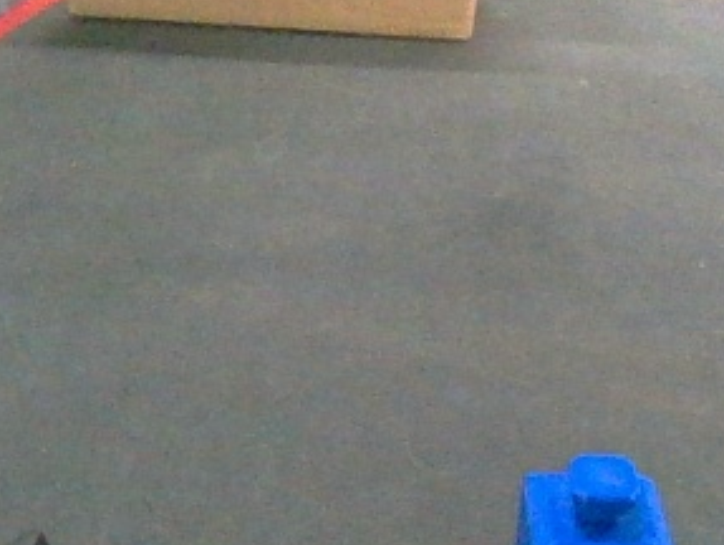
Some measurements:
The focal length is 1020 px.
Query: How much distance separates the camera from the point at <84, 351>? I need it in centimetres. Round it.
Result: ~56 centimetres
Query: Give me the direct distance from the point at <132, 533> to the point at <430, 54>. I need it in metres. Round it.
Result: ~0.78 metres
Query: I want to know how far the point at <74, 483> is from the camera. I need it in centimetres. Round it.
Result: ~46 centimetres
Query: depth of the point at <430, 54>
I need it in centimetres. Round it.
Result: ~111 centimetres
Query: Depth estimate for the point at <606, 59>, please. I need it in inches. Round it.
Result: ~44 inches
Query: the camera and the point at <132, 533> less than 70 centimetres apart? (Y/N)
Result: Y
